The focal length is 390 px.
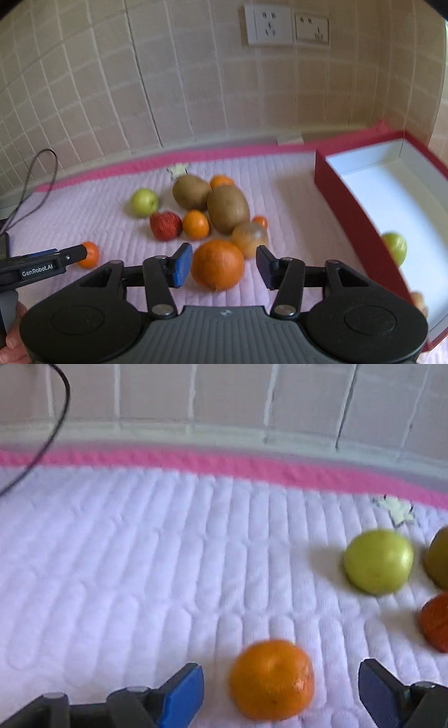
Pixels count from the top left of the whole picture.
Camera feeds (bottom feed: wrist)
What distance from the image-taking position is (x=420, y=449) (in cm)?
37.8

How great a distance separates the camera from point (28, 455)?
0.34 meters

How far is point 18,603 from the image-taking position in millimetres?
196

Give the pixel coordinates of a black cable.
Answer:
(64,392)

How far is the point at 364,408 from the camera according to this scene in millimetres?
354

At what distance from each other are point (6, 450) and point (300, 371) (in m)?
0.30

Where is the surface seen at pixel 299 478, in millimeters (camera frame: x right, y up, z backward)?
(68, 63, -349)

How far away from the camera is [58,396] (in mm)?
348

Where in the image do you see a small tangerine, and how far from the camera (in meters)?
[271,678], 0.169 meters

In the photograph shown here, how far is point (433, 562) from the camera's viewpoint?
0.26m

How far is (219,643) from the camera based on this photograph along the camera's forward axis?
0.21 meters

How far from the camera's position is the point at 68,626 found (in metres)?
0.20

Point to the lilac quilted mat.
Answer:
(72,587)

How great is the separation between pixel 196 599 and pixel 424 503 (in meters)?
0.26

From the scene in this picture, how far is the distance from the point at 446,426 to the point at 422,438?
1.23 inches

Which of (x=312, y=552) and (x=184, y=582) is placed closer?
(x=184, y=582)

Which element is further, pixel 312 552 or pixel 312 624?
pixel 312 552

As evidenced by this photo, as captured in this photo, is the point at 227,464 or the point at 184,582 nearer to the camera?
the point at 184,582

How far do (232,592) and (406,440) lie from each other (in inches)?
10.71

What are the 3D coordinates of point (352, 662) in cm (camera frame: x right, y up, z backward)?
(7.3, -6.7, -20.7)
